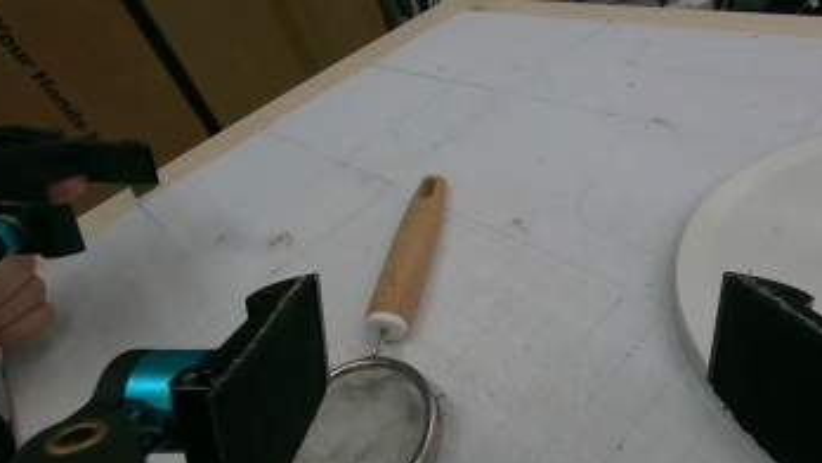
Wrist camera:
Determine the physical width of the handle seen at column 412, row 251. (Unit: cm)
Roughly 2 centimetres.
